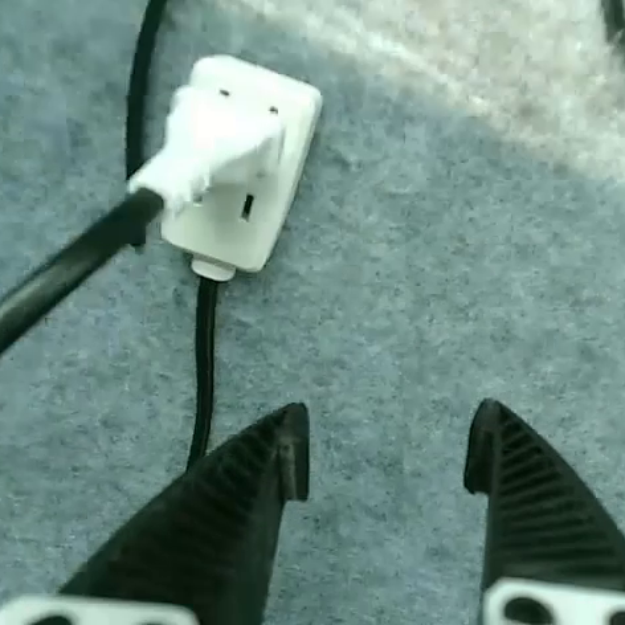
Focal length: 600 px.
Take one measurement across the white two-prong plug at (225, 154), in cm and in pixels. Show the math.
Actual size ≈ 5.1 cm
Edge pixels: (187, 251), (260, 67)
Size in pixels = √((260 - 187)² + (251 - 67)²) = 198 px
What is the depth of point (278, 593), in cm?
21.1
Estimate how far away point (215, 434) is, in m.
0.19
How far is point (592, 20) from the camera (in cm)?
15.4
